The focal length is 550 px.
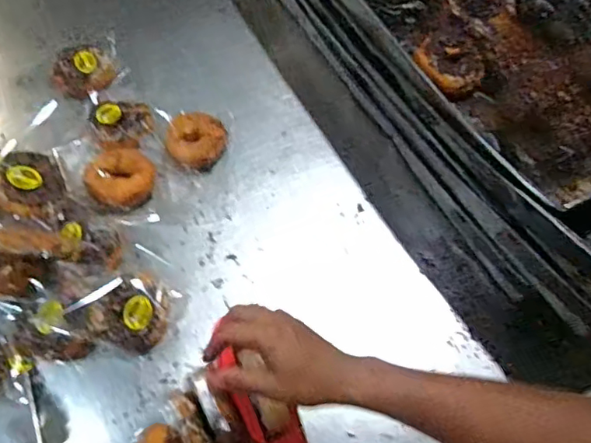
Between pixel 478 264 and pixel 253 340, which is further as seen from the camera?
pixel 478 264

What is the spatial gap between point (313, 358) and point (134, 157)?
1.507ft

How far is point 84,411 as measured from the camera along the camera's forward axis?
0.669 m

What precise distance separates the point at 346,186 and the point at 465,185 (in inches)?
7.48

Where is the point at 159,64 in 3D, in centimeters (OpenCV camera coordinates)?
(-23.2, -26.8, 93.6)

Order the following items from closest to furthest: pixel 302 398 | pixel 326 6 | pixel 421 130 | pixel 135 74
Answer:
pixel 302 398
pixel 421 130
pixel 326 6
pixel 135 74

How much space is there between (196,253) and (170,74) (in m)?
0.339

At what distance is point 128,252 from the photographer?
746 mm

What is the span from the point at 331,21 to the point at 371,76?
4.57 inches

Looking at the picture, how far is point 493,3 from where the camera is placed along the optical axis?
803mm

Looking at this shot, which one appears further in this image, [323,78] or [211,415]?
[323,78]

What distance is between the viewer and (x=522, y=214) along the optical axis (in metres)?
0.621

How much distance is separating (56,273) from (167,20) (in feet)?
1.704

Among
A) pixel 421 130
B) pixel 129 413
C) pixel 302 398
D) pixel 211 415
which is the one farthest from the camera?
pixel 421 130

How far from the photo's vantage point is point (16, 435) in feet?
2.143

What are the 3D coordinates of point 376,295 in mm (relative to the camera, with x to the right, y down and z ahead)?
(114, 104, 766)

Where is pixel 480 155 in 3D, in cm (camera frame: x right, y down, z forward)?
(21.6, -7.6, 63.4)

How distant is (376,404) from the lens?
47.7cm

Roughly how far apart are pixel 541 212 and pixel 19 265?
0.635m

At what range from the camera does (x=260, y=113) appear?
2.914 ft

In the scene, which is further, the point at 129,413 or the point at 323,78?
the point at 323,78

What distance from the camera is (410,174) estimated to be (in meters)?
0.841

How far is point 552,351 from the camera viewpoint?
810 millimetres
